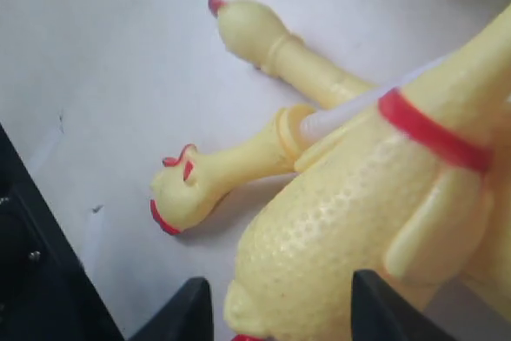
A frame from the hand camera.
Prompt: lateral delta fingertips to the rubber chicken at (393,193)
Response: Right by 4.2cm

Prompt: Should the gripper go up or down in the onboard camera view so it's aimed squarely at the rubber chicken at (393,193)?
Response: Up

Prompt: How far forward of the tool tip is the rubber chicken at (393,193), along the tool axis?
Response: 4.7cm

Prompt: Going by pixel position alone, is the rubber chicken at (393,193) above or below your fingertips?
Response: Above

